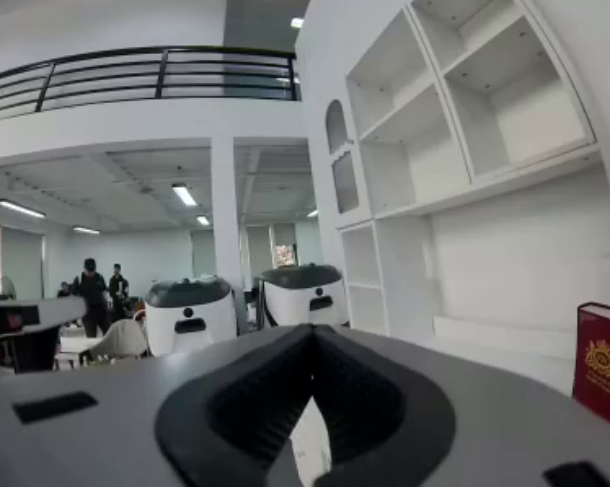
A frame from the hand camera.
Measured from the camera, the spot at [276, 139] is 2.36 m away.
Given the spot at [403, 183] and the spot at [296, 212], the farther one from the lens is the spot at [296, 212].
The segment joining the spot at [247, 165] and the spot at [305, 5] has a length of 2.64 m.
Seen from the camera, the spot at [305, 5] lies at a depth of 2.66 m.
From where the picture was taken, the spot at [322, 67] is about 1.79 m away.
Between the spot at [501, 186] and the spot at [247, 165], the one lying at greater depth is the spot at [247, 165].
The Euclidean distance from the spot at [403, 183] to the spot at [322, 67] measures 1.56 m.
